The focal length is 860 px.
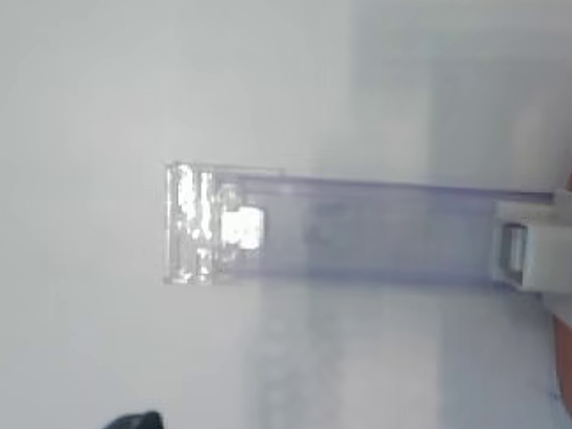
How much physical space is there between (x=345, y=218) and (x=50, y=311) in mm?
102

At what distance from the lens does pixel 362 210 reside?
0.286 metres

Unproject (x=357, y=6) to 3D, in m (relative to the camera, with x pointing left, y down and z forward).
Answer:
(-0.023, -0.067, 0.279)

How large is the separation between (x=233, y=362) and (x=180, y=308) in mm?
26

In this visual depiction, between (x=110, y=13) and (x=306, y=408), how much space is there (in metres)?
0.144

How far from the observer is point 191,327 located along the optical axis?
294 mm

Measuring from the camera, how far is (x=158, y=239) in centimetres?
29.1

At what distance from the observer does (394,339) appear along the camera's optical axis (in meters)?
0.292

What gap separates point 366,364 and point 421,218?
54 millimetres

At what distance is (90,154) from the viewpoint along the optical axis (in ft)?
0.945

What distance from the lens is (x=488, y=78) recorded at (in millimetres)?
279

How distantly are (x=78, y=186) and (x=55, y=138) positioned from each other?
0.054 feet

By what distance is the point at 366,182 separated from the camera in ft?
0.935

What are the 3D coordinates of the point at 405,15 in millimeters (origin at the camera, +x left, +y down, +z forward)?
(-38, -64, 278)

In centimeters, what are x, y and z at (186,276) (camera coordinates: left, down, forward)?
(3.3, 2.1, 29.2)

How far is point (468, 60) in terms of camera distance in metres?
0.279

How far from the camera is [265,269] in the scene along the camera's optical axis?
0.290m

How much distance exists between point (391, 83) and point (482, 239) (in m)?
0.060
